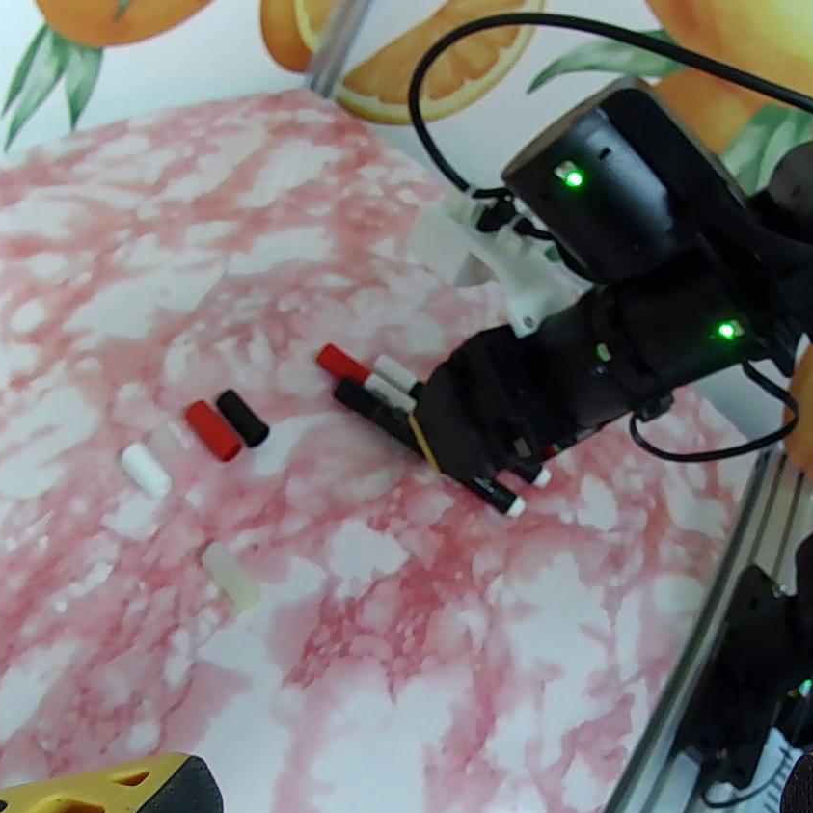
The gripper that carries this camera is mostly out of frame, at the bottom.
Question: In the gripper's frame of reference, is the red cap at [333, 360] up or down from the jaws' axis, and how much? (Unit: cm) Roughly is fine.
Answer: down 4 cm

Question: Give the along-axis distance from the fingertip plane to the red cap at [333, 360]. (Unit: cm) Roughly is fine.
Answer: 35 cm

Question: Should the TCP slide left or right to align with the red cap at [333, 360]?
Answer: left

